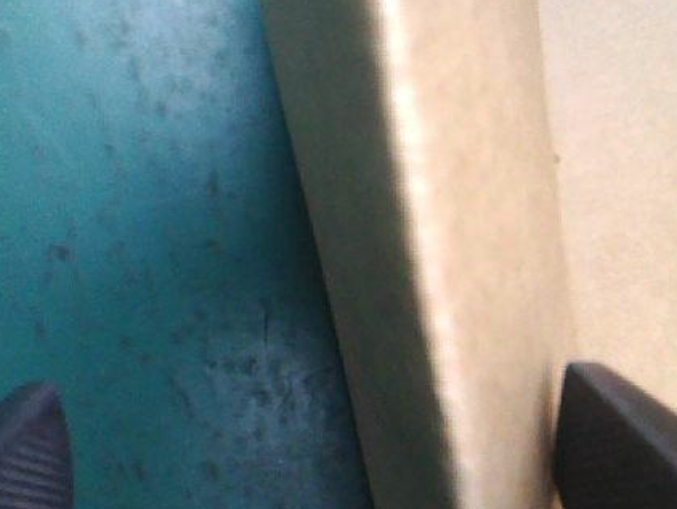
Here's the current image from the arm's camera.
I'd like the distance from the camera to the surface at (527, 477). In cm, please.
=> That's 11.1 centimeters.
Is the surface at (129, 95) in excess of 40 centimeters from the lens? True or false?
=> false
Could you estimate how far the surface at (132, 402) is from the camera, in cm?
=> I'd estimate 19.5 centimeters.
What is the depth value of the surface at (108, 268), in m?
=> 0.187 meters, roughly.
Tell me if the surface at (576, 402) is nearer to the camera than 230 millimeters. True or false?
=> true
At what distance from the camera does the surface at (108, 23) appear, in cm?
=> It's 17.6 centimeters away.
